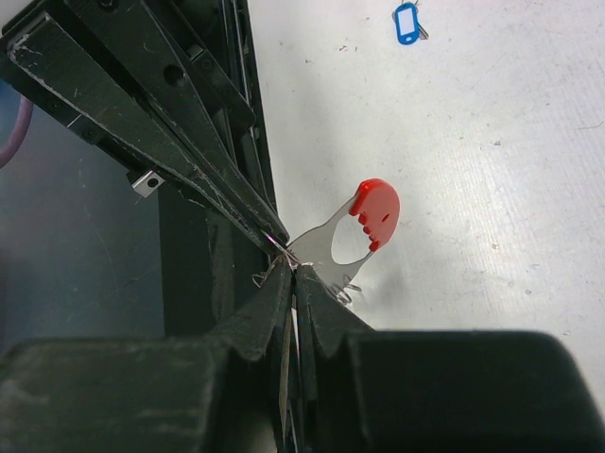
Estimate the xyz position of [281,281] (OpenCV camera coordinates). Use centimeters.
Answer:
(-0.6, 1.8, 12.0)

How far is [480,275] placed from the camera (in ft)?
1.022

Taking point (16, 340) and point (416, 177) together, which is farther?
point (16, 340)

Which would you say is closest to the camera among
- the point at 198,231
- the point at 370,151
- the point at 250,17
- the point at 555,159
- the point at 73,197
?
the point at 555,159

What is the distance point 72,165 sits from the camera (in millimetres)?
555

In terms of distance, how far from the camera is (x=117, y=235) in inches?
19.09

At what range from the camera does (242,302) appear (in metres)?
0.391

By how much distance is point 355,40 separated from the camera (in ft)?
1.357

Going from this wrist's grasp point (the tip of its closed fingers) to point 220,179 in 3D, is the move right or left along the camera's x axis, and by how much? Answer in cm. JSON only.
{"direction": "left", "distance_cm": 3.0}

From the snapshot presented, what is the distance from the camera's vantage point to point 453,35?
370 mm

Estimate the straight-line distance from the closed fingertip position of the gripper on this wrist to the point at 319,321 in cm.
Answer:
6.3

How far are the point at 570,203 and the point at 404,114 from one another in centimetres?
16.5

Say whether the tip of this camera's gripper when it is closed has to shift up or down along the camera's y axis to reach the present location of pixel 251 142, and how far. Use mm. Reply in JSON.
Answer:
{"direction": "up", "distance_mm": 65}

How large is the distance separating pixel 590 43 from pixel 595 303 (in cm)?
22.3

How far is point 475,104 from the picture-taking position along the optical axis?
346 millimetres

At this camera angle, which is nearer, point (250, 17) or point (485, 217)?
point (485, 217)

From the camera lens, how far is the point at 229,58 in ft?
1.518

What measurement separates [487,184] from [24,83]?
0.329 metres

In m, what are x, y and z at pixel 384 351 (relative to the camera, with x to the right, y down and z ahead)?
(0.007, 0.011, 0.032)

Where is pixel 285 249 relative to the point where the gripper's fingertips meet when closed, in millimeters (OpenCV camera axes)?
(-4, -8, 15)

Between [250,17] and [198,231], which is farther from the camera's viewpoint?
[250,17]

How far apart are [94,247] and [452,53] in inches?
19.34

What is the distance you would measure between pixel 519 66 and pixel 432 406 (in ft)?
1.303

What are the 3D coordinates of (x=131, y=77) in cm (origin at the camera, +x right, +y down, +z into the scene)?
(-6.7, -5.9, 14.8)

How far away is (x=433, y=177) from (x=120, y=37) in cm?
28.3

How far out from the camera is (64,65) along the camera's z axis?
13.5cm

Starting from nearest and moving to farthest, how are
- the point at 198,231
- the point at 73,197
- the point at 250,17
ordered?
the point at 198,231 → the point at 250,17 → the point at 73,197
